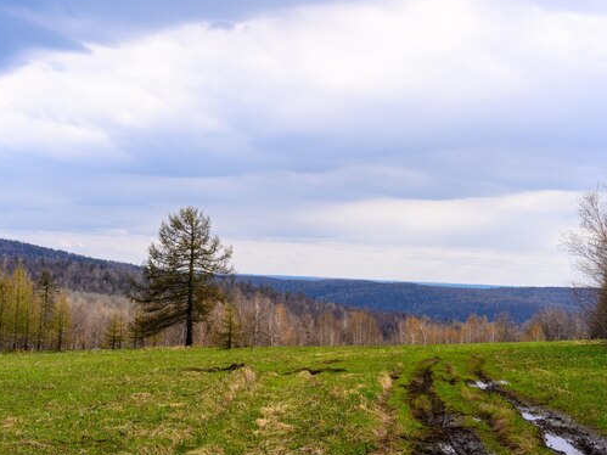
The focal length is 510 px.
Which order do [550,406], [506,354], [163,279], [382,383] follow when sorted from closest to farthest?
[550,406] < [382,383] < [506,354] < [163,279]

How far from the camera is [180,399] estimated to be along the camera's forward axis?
21.5 m

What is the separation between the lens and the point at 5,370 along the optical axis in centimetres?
3123

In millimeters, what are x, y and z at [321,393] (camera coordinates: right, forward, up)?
(823, 22935, -7462)

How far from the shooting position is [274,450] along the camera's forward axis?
1434 centimetres

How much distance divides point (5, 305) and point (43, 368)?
167 feet

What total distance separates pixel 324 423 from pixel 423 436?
3.32 metres

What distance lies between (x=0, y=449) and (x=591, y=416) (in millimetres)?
19086

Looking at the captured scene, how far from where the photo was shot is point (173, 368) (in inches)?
1263

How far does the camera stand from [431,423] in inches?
701

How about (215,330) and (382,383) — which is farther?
(215,330)

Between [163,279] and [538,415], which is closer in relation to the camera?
[538,415]

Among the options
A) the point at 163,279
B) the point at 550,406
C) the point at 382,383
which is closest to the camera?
the point at 550,406

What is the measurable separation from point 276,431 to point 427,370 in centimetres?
1711

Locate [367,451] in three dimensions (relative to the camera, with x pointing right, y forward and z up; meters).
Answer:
(1.80, 14.24, -6.27)

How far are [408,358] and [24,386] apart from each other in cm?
2493

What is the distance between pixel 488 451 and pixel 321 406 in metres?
7.29

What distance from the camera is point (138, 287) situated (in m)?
51.2

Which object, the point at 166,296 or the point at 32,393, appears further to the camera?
the point at 166,296

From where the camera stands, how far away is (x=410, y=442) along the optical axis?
15.4m

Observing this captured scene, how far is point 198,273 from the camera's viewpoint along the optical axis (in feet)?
166

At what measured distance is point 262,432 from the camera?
16.4m

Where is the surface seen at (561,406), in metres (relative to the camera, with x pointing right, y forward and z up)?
(10.29, 20.13, -7.16)
